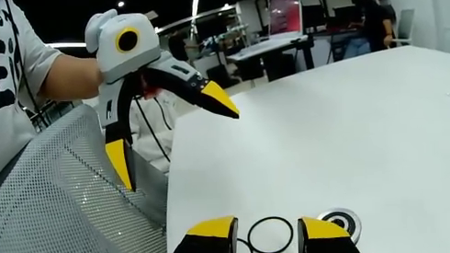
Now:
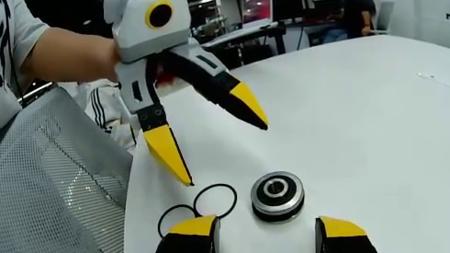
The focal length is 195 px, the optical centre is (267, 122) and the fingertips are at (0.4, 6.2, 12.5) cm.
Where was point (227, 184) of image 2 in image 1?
[281, 217]
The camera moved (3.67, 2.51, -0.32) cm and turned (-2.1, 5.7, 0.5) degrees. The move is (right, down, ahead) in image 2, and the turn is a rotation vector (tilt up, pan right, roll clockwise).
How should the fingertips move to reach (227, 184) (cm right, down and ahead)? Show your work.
Match in image 1: (281, 217)
Lens distortion: too large to triangulate
Estimated depth ≈ 18.3 cm
Right of the camera ≈ -3.9 cm
Down from the camera ≈ 6.1 cm
From the fingertips = (right, down, depth) - fingertips = (-3.9, 6.1, 18.3) - (0.4, 6.2, 12.5) = (-4.3, -0.1, 5.8) cm
Between the fingers? no
